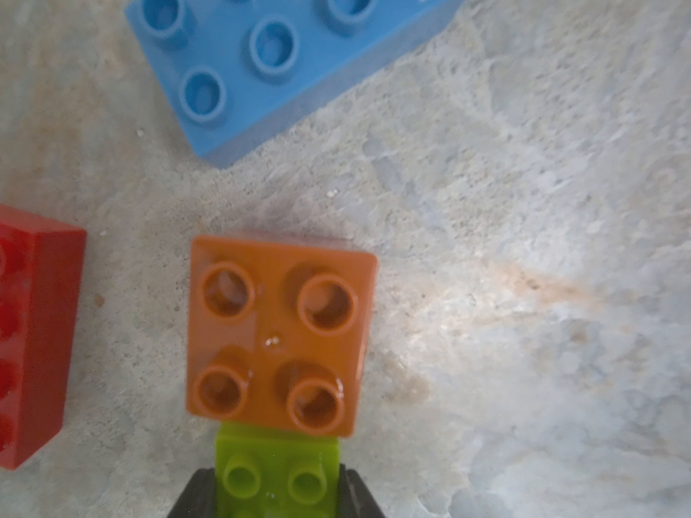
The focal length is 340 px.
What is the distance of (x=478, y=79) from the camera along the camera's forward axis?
0.089 m

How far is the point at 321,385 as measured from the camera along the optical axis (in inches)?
2.51

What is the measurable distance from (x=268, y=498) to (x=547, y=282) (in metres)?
0.086

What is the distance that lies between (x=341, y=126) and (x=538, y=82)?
0.045 meters

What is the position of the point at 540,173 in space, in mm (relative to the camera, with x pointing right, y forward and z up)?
(45, 93, 18)

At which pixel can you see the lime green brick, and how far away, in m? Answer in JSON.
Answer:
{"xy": [276, 496], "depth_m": 0.076}

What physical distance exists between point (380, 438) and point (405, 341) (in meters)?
0.028

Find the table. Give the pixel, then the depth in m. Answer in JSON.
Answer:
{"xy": [545, 285], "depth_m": 0.097}

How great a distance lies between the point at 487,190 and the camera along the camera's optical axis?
9.2 centimetres

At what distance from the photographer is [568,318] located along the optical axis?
9.9cm

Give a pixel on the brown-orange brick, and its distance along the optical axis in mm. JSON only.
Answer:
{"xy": [278, 332], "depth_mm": 65}

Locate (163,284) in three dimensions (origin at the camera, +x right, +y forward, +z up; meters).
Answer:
(-0.050, 0.086, -0.007)

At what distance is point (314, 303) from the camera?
2.56 inches

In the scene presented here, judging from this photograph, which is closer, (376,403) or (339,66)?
(339,66)

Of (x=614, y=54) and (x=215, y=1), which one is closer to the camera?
(x=215, y=1)

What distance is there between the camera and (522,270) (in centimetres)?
9.6

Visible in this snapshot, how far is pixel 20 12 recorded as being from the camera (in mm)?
75

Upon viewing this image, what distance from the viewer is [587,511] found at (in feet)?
0.349

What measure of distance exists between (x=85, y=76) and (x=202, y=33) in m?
0.037
